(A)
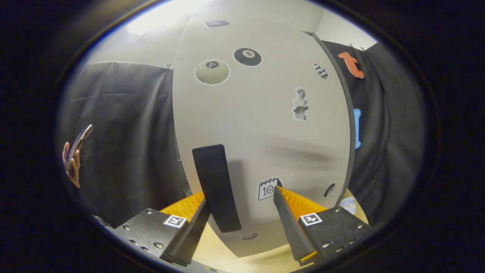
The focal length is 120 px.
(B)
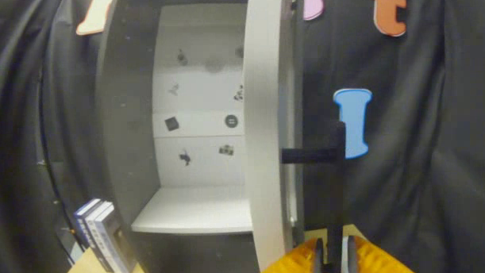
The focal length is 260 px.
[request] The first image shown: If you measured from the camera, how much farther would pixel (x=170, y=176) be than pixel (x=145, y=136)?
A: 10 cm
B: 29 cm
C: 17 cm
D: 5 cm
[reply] C: 17 cm
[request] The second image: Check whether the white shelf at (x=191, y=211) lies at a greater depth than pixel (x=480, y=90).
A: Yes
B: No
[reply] B: No
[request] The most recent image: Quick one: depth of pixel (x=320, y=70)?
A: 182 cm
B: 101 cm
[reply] B: 101 cm
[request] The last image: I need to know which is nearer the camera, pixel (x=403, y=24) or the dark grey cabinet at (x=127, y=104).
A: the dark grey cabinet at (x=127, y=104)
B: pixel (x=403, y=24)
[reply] A: the dark grey cabinet at (x=127, y=104)
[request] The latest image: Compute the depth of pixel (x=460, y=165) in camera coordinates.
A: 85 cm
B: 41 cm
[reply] A: 85 cm
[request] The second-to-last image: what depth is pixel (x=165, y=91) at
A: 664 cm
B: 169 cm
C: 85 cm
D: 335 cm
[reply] C: 85 cm
